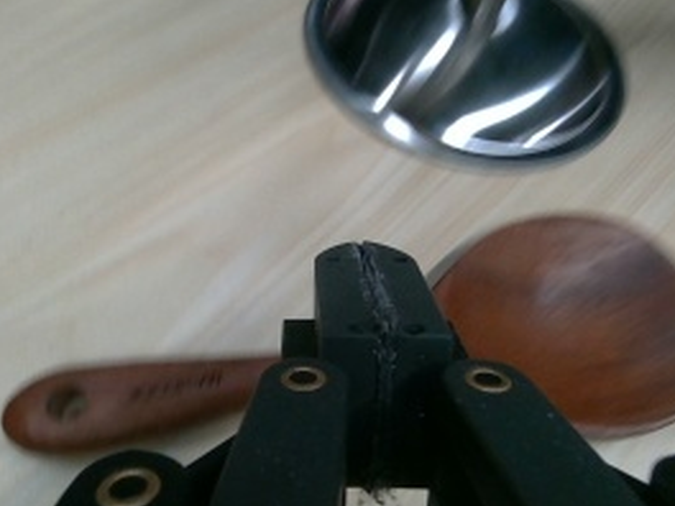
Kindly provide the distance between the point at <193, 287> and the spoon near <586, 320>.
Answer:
12.7 cm
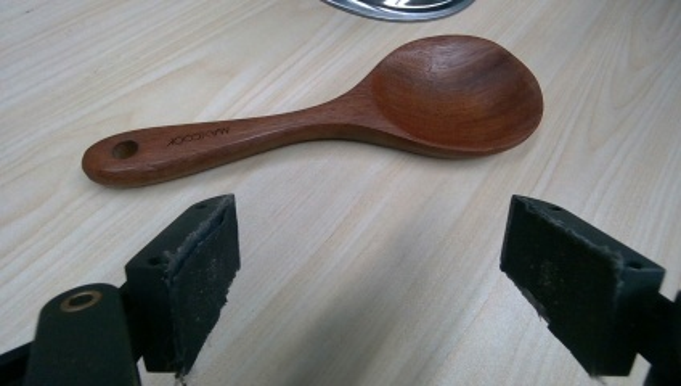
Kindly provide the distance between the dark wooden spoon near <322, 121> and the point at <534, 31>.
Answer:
17.1 cm
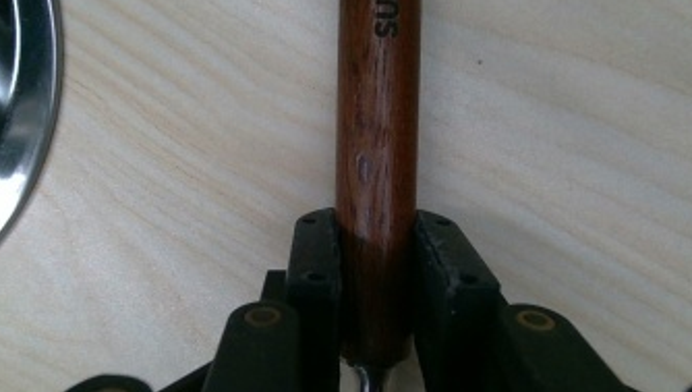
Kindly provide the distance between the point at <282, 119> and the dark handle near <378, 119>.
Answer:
3.5 cm
